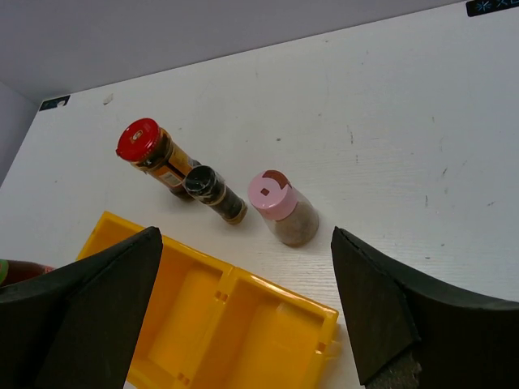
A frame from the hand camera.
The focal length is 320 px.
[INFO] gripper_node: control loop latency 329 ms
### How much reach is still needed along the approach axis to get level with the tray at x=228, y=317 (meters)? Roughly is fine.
0.04 metres in the pointing direction.

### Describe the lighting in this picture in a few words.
Dim and slightly grey

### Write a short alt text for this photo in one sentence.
Three capped bottles stand on a white table beside a yellow divided bin, seen between two dark gripper fingers.

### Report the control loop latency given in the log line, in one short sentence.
The control loop latency is 329 ms.

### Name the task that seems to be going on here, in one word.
Sorting

